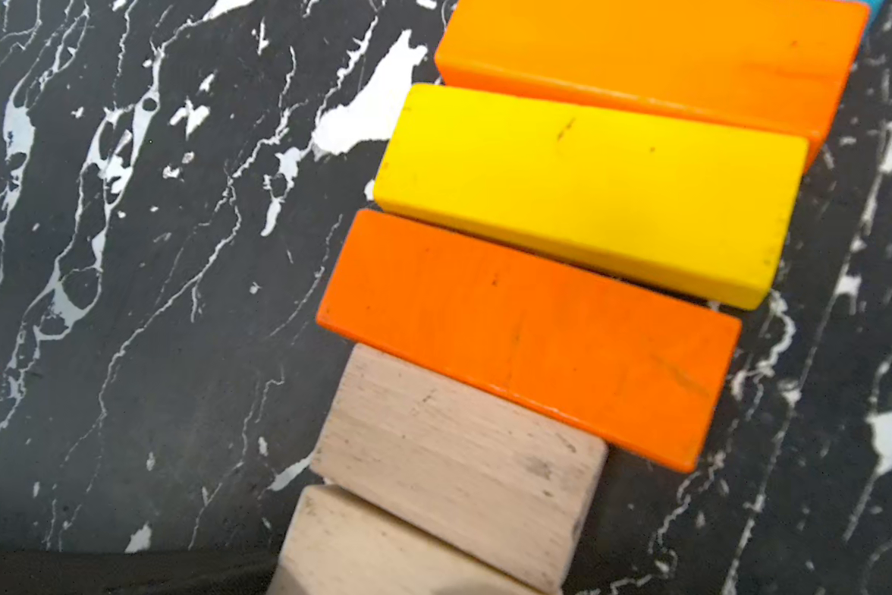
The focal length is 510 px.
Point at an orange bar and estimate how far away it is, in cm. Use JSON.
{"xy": [590, 348], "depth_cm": 9.8}
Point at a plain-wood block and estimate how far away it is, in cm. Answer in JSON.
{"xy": [469, 466], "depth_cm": 9.8}
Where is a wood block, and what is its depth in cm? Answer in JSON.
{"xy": [656, 200], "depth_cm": 9.9}
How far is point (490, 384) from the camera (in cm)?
10.1
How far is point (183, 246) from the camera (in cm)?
15.7
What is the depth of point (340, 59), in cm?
15.5
